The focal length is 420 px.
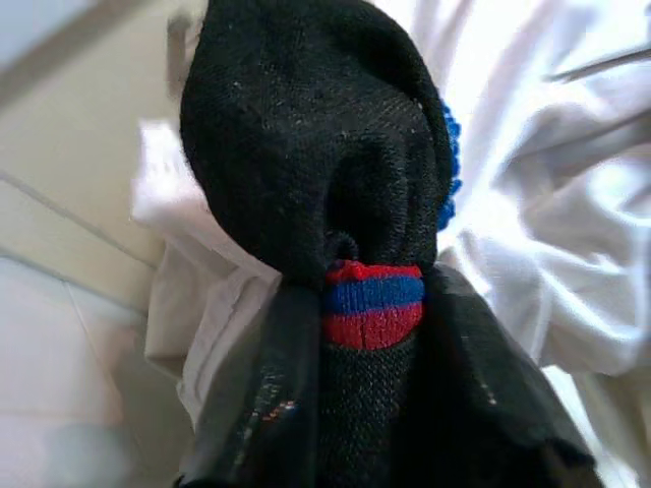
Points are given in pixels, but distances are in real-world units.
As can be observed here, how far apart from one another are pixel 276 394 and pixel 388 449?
2.7 cm

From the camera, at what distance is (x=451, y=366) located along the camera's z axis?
6.4 cm

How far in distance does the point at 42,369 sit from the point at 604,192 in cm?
37.7

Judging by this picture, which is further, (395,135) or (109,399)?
(109,399)

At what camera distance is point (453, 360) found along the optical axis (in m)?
0.06

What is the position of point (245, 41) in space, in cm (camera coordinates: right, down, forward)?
(-1.6, -3.8, 7.8)

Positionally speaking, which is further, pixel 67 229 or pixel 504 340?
pixel 67 229

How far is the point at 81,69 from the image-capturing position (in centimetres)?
30.3

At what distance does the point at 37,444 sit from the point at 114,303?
23.3 centimetres

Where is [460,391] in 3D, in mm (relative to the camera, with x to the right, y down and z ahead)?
(19, 22, 60)

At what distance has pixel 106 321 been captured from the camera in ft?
1.45

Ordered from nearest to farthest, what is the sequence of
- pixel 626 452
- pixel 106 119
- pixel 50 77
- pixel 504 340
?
pixel 504 340 < pixel 626 452 < pixel 50 77 < pixel 106 119

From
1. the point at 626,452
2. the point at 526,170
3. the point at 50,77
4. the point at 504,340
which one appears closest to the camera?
the point at 504,340

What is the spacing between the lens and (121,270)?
46.2 cm

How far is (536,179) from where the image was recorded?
147mm

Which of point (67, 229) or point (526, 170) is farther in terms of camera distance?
point (67, 229)

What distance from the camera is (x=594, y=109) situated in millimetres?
144

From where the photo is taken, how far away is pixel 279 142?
2.78 inches

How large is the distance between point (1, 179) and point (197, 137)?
0.34 meters

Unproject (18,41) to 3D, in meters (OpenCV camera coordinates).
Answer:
(-0.193, -0.127, 0.257)

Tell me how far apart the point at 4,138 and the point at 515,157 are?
0.34m

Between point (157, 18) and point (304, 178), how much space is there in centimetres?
31.9

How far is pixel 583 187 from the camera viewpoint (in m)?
0.14
